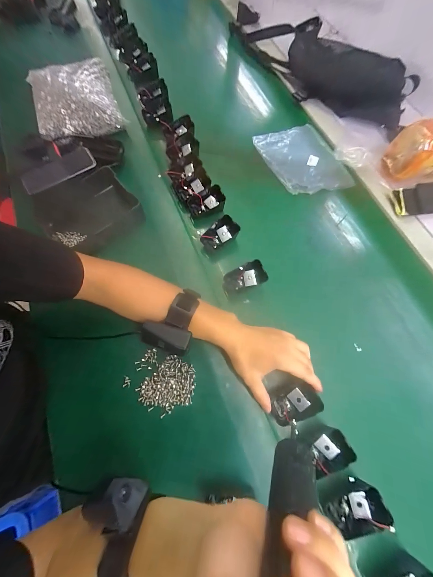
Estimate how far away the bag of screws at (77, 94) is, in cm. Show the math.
Endpoints: (34, 109), (112, 90)
Real size ≈ 17.7 cm
Size in pixels = √((112 - 34)² + (109 - 90)²) = 80 px
Focal length ≈ 220 px
Distance from the camera = focal length · real size / size in pixels = 220 · 17.7 / 80 = 48.7 cm
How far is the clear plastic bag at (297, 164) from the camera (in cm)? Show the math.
Endpoints: (252, 137), (354, 184)
Real size ≈ 25.4 cm
Size in pixels = √((354 - 252)² + (184 - 137)²) = 112 px
Distance from the camera = focal length · real size / size in pixels = 220 · 25.4 / 112 = 49.9 cm
